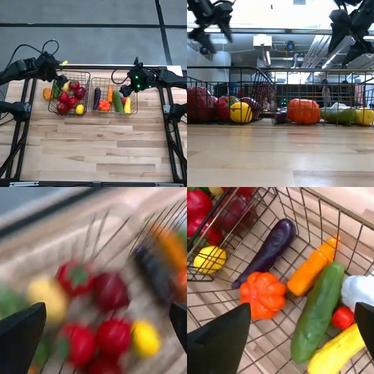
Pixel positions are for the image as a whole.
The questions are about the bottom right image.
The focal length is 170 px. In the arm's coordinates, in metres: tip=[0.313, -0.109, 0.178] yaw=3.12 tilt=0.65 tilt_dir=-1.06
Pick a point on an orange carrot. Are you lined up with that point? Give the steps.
Orange carrot: at (315, 265)
Going straight down, the gripper lands at: (334, 312)
Gap right in the picture: about -0.026 m
Gap up in the picture: about 0.075 m
Picture right, in the arm's axes = (cos(yaw), sin(yaw)) = (cos(3.12), sin(3.12)) = (-1.000, 0.022)
Picture up, in the arm's axes = (-sin(yaw), cos(yaw)) = (-0.022, -1.000)
Move = gap right * picture right + gap up * picture up = -0.026 * (-1.000, 0.022) + 0.075 * (-0.022, -1.000) = (0.024, -0.076) m
Target = tip + move = (0.313, -0.109) + (0.024, -0.076) = (0.337, -0.185) m
Length of the move = sqrt(0.024^2 + (-0.076)^2) = 0.080 m
Lined up (within 0.02 m)? 0.080 >= 0.02, so no
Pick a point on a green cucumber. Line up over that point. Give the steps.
Green cucumber: at (318, 312)
Going straight down, the gripper lands at: (334, 312)
Gap right in the picture: about -0.022 m
Gap up in the picture: about 0.001 m
Picture right, in the arm's axes = (cos(yaw), sin(yaw)) = (cos(3.12), sin(3.12)) = (-1.000, 0.022)
Picture up, in the arm's axes = (-sin(yaw), cos(yaw)) = (-0.022, -1.000)
Move = gap right * picture right + gap up * picture up = -0.022 * (-1.000, 0.022) + 0.001 * (-0.022, -1.000) = (0.022, -0.001) m
Target = tip + move = (0.313, -0.109) + (0.022, -0.001) = (0.335, -0.110) m
Length of the move = sqrt(0.022^2 + (-0.001)^2) = 0.022 m
Already lined up (within 0.02 m)? 0.022 >= 0.02, so no
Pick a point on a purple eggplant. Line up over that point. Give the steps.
Purple eggplant: at (271, 248)
Going straight down, the gripper lands at: (334, 312)
Gap right in the picture: about -0.102 m
Gap up in the picture: about 0.110 m
Picture right, in the arm's axes = (cos(yaw), sin(yaw)) = (cos(3.12), sin(3.12)) = (-1.000, 0.022)
Picture up, in the arm's axes = (-sin(yaw), cos(yaw)) = (-0.022, -1.000)
Move = gap right * picture right + gap up * picture up = -0.102 * (-1.000, 0.022) + 0.110 * (-0.022, -1.000) = (0.100, -0.112) m
Target = tip + move = (0.313, -0.109) + (0.100, -0.112) = (0.413, -0.221) m
Length of the move = sqrt(0.100^2 + (-0.112)^2) = 0.150 m
Already lined up (within 0.02 m)? 0.150 >= 0.02, so no
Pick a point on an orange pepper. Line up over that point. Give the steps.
Orange pepper: at (262, 295)
Going straight down, the gripper lands at: (334, 312)
Gap right in the picture: about -0.104 m
Gap up in the picture: about 0.026 m
Picture right, in the arm's axes = (cos(yaw), sin(yaw)) = (cos(3.12), sin(3.12)) = (-1.000, 0.022)
Picture up, in the arm's axes = (-sin(yaw), cos(yaw)) = (-0.022, -1.000)
Move = gap right * picture right + gap up * picture up = -0.104 * (-1.000, 0.022) + 0.026 * (-0.022, -1.000) = (0.103, -0.028) m
Target = tip + move = (0.313, -0.109) + (0.103, -0.028) = (0.416, -0.137) m
Length of the move = sqrt(0.103^2 + (-0.028)^2) = 0.107 m
Already lined up (within 0.02 m)? 0.107 >= 0.02, so no
